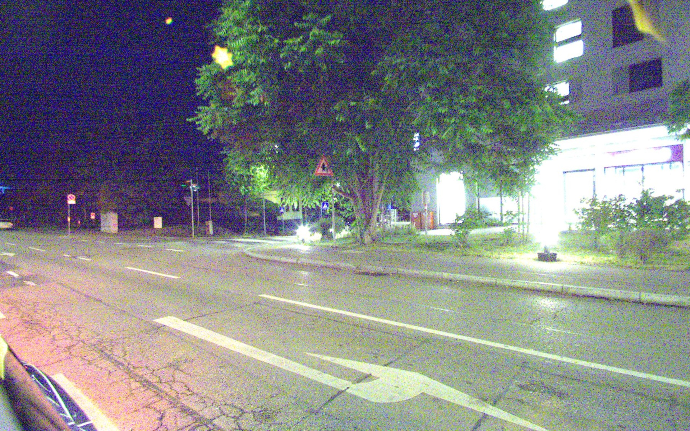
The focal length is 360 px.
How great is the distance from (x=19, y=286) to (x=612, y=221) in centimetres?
1462

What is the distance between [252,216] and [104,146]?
1453 centimetres

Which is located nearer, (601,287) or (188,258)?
(601,287)

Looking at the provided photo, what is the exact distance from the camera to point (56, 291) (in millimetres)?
7122

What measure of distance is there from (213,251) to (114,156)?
65.4 feet

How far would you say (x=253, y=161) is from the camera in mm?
14532

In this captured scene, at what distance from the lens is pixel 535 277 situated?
6982mm

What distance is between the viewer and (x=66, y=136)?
3794cm

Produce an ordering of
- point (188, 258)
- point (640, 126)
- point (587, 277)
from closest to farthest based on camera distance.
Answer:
point (587, 277) < point (188, 258) < point (640, 126)

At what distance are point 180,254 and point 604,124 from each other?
1803 centimetres

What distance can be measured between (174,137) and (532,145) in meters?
28.6

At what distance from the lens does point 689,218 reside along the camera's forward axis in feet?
28.8

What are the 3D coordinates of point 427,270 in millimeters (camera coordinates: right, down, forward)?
(1958, 1217, 8038)

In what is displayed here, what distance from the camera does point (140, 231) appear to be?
2975 cm

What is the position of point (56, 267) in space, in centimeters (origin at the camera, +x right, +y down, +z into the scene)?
(-843, 154, 1068)

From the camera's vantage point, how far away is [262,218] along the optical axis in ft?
129

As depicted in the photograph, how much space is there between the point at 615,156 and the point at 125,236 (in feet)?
105

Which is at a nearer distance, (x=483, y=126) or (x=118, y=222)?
(x=483, y=126)

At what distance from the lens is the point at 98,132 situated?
30718mm

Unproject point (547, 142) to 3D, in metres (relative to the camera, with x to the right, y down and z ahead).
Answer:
(6.36, -2.14, 10.95)

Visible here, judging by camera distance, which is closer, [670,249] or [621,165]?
[670,249]

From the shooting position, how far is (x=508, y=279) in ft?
22.7

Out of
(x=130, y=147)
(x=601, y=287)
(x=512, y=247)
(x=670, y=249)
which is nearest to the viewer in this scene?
(x=601, y=287)
